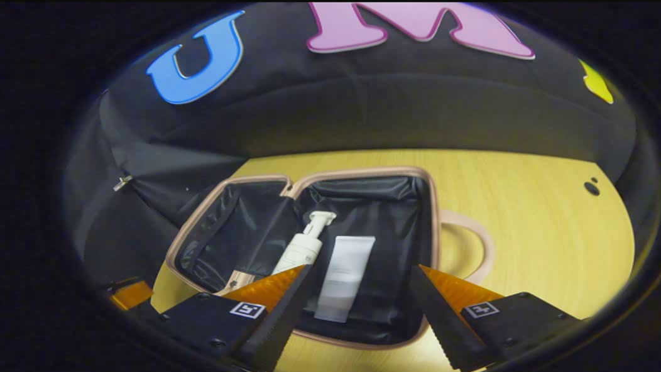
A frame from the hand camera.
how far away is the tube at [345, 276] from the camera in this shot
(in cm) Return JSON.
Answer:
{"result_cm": 21.1}
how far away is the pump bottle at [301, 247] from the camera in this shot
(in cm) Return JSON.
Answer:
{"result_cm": 23.7}
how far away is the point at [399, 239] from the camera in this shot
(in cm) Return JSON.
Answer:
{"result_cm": 23.6}
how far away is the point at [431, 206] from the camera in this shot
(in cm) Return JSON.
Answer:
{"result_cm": 21.8}
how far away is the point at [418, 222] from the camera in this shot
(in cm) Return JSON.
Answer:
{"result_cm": 24.2}
